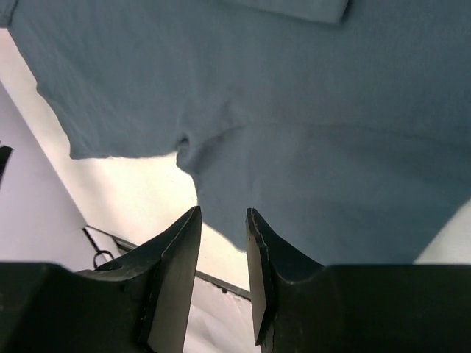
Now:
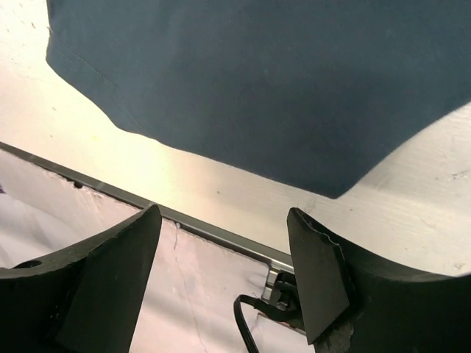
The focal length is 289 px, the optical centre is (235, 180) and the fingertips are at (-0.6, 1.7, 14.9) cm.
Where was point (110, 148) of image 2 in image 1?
[239, 262]
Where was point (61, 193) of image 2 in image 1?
[215, 297]
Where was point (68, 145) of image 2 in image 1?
[215, 263]
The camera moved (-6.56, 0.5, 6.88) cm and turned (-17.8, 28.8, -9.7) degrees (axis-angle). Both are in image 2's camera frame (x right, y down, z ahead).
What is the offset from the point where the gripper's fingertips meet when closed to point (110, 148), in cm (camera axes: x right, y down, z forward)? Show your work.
In image 1: (239, 262)
Lens distortion: small
With the camera's turn undone = (239, 262) rotated by (17.8, -28.8, 9.7) degrees = (76, 159)
Parallax in x = 76 - 110 = -34 px
Pixels from centre = 76 - 235 = -159 px
Depth = (focal length × move right - pixels from centre × move ahead) / parallax = (289 × (-6.56) - (-159) × 6.88) / (-34) = (-1895.84 - (-1093.92)) / (-34) = -801.92 / (-34) = 23.6 cm
Right of the camera = (x - centre x) × depth / focal length = (110 - 235) × 23.6 / 289 = -10.2 cm
Down from the camera = (y - centre y) × depth / focal length = (148 - 180) × 23.6 / 289 = -2.6 cm
Offset = (right, down, depth) - fingertips = (-10.2, -2.6, 23.6) - (-0.6, 1.7, 14.9) = (-9.6, -4.3, 8.7) cm
Would closing now pinch that exact spot? no
